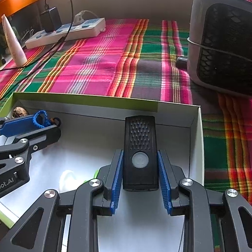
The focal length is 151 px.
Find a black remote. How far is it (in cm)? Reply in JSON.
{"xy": [140, 150], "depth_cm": 11.2}
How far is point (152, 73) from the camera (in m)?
0.206
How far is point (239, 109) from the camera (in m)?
0.163
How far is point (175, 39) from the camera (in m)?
0.277
